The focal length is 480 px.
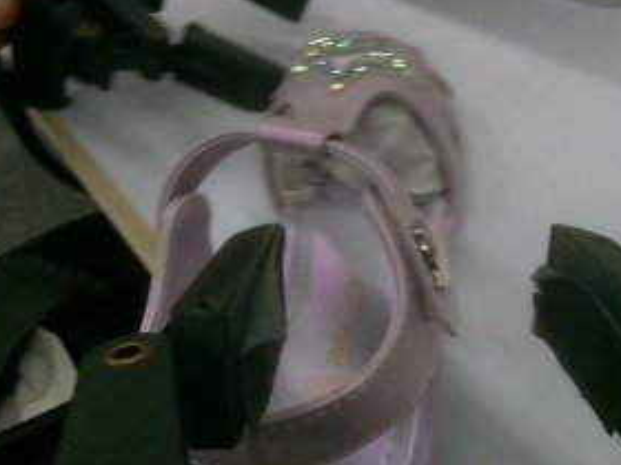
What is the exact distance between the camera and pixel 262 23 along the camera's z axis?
280 mm

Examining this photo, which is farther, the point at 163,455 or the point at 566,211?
the point at 566,211

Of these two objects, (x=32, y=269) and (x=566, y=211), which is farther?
(x=32, y=269)

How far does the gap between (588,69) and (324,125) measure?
14.5cm

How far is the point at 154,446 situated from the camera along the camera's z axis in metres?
0.053

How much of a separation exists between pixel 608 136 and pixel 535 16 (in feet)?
0.299

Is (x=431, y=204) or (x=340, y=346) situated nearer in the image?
(x=340, y=346)

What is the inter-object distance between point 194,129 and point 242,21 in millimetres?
92

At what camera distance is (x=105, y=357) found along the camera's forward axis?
0.068 meters

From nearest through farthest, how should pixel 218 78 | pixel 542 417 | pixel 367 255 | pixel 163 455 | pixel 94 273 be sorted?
1. pixel 163 455
2. pixel 542 417
3. pixel 367 255
4. pixel 218 78
5. pixel 94 273

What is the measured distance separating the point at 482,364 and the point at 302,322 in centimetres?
5.5

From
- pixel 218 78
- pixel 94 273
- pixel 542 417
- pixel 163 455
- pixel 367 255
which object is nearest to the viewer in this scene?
pixel 163 455

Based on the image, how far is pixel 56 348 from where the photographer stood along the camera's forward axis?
30.6 cm

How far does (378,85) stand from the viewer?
13.6cm

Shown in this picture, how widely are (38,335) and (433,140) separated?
27.2 centimetres

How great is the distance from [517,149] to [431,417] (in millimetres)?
110

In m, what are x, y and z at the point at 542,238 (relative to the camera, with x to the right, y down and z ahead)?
(0.080, 0.002, 0.157)

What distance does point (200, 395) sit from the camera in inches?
2.78

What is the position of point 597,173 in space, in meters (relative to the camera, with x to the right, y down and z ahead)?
(0.107, -0.022, 0.166)

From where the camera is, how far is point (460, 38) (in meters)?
0.232

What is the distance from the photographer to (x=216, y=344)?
69 millimetres

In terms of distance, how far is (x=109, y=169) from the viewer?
231 mm

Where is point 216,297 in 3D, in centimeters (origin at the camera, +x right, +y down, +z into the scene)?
(-1.3, 1.0, 7.3)
